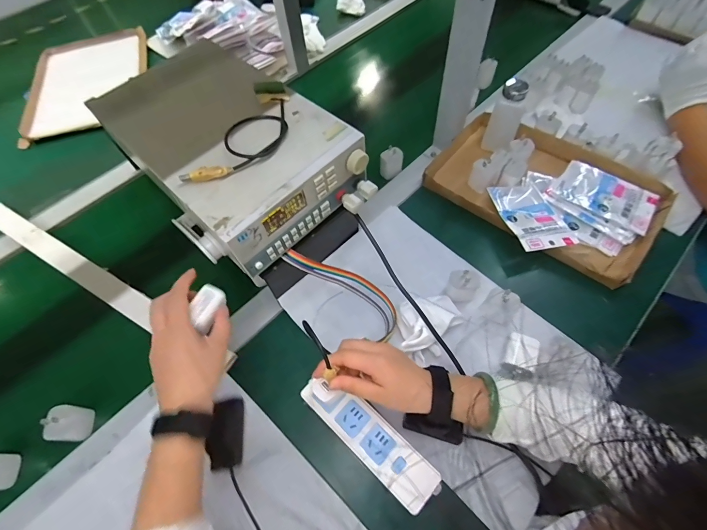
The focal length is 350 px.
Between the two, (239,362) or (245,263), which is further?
(239,362)

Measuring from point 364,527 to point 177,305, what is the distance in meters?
0.330

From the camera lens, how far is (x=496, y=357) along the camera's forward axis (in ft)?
1.605

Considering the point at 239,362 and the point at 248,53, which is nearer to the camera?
the point at 239,362

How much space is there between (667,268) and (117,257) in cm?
89.9

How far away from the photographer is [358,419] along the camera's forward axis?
435 mm

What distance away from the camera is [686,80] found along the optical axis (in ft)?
2.254

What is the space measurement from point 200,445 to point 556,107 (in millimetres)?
831

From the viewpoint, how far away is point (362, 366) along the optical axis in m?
0.388

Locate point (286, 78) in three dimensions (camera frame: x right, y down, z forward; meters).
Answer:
(-0.163, -0.456, 0.848)

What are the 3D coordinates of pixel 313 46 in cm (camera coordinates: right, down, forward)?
(-10.2, -55.9, 88.6)

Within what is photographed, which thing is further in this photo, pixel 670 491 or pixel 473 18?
pixel 473 18

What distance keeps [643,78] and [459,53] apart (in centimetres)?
55.9

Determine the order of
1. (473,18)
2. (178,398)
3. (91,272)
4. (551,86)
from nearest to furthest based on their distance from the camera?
1. (178,398)
2. (473,18)
3. (91,272)
4. (551,86)

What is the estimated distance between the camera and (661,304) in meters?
0.848

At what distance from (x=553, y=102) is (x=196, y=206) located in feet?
2.358

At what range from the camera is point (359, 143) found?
44.0 cm

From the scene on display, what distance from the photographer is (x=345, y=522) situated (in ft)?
1.330

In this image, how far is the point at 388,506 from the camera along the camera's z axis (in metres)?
0.414

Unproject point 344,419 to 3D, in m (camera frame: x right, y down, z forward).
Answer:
(-0.012, 0.195, 0.435)

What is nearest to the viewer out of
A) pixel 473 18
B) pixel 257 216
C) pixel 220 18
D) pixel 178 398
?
pixel 178 398

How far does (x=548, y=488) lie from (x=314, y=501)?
274mm

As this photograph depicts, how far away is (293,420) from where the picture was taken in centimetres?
46.2
